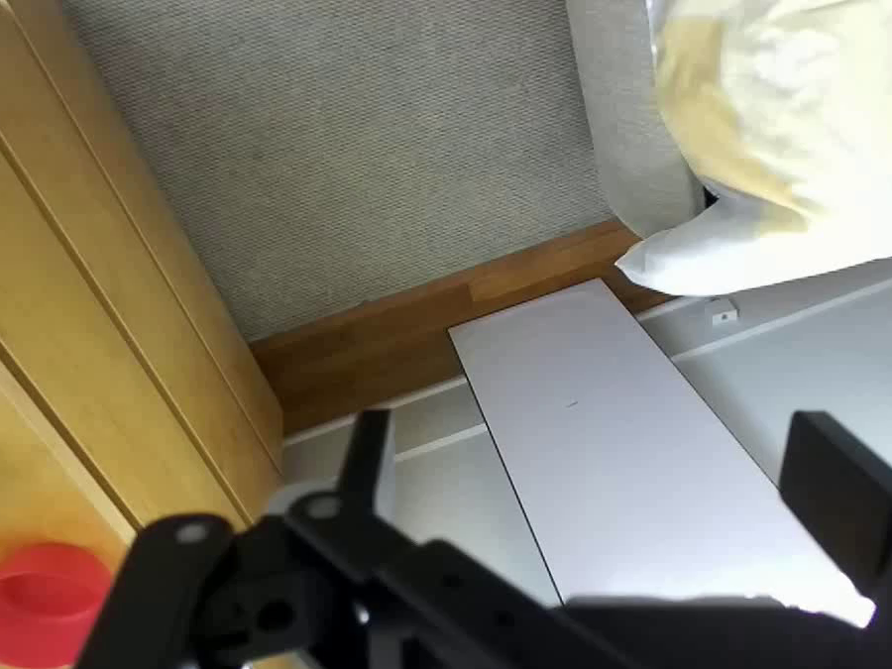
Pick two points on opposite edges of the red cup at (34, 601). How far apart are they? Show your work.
Actual span ≈ 11.8 cm
Endpoints: (6, 665), (60, 543)
Span in the image = √((60 − 6)² + (665 − 543)²) = 133 px
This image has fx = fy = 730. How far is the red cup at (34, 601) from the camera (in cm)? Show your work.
Depth = focal length × actual span / span in the image = 730 × 11.8 / 133 = 64.8 cm
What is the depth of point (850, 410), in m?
1.181
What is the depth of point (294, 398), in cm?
149.9
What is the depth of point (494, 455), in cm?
132.8
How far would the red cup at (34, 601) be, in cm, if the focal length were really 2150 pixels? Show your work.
Depth = focal length × actual span / span in the image = 2150 × 11.8 / 133 = 190.8 cm
